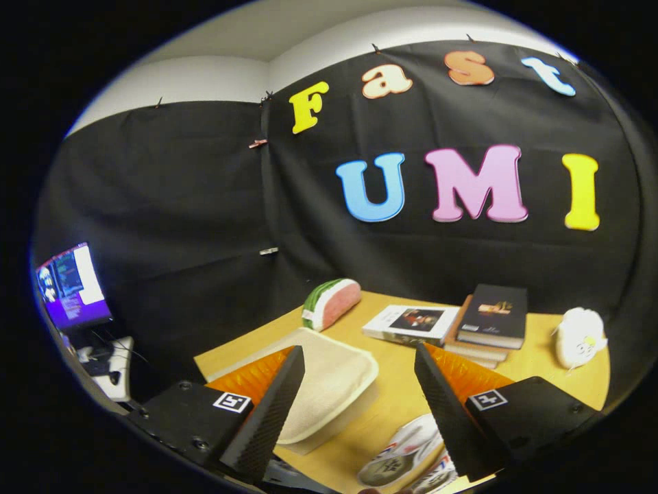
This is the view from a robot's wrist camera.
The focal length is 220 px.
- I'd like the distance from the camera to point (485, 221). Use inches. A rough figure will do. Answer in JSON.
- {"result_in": 26}
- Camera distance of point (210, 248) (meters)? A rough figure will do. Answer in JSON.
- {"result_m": 1.08}
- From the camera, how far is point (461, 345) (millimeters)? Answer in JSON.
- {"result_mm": 410}
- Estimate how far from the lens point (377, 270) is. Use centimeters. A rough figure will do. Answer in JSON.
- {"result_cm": 100}
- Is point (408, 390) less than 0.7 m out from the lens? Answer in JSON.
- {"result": true}
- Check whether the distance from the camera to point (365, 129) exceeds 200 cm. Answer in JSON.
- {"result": false}
